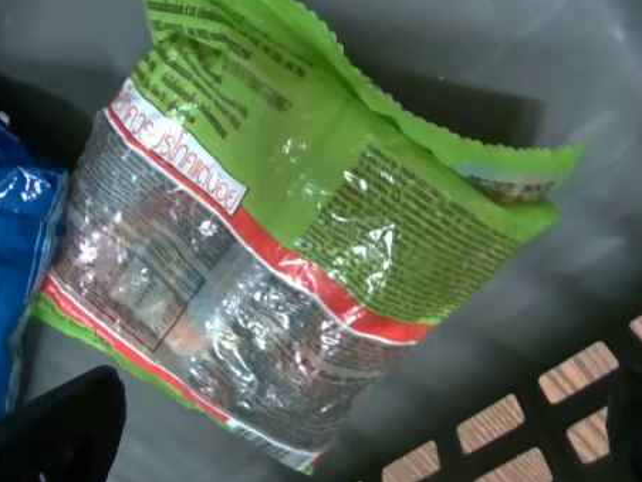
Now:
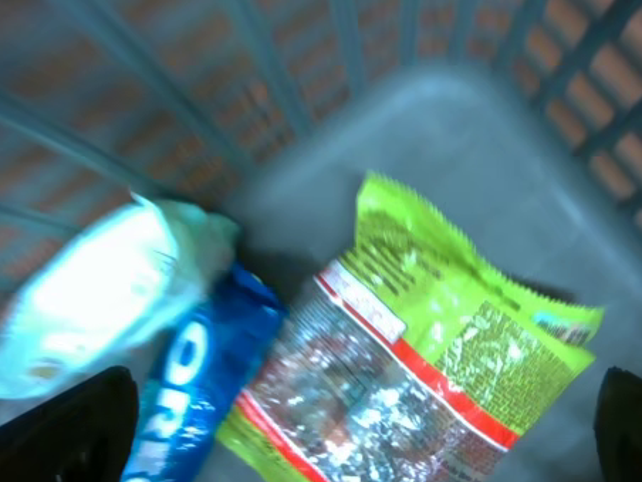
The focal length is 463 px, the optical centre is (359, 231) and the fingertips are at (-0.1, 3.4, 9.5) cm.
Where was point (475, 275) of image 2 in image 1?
[353, 95]
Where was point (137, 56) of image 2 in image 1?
out of view
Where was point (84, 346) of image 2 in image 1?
out of view
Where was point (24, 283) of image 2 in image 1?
out of view
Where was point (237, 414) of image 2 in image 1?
[50, 302]
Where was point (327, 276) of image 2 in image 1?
[117, 104]
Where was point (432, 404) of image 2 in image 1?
[298, 301]
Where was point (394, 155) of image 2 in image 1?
out of view
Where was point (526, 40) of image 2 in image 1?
out of view
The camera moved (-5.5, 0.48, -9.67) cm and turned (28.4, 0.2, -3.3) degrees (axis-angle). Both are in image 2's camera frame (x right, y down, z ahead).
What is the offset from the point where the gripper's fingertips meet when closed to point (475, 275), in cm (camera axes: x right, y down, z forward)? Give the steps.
Match in image 1: (353, 95)
Lens distortion: small
Corrected for the turn = (353, 95) rotated by (-28.4, -0.2, 3.3) degrees = (353, 329)
Shift in x = 353 - 475 = -122 px
Pixels from centre = 353 - 359 = -6 px
Depth = (focal length × move right - pixels from centre × move ahead) / shift = (463 × (-5.5) - (-6) × (-9.67)) / (-122) = (-2546.5 - 58.02) / (-122) = -2604.52 / (-122) = 21.3 cm
Right of the camera = (x - centre x) × depth / focal length = (475 - 359) × 21.3 / 463 = 5.3 cm
Down from the camera = (y - centre y) × depth / focal length = (275 - 231) × 21.3 / 463 = 2.0 cm
Offset = (right, down, depth) - fingertips = (5.3, 2.0, 21.3) - (-0.1, 3.4, 9.5) = (5.4, -1.4, 11.8) cm
Between the fingers? no
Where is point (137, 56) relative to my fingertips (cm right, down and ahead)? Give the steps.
Match in image 1: out of view, so can't triangulate
Depth ≈ 13.1 cm
Right of the camera = (x - centre x) × depth / focal length = (137 - 359) × 13.1 / 463 = -6.3 cm
Down from the camera = (y - centre y) × depth / focal length = (56 - 231) × 13.1 / 463 = -5.0 cm
Offset = (right, down, depth) - fingertips = (-6.3, -5.0, 13.1) - (-0.1, 3.4, 9.5) = (-6.2, -8.4, 3.6) cm
Between the fingers? no
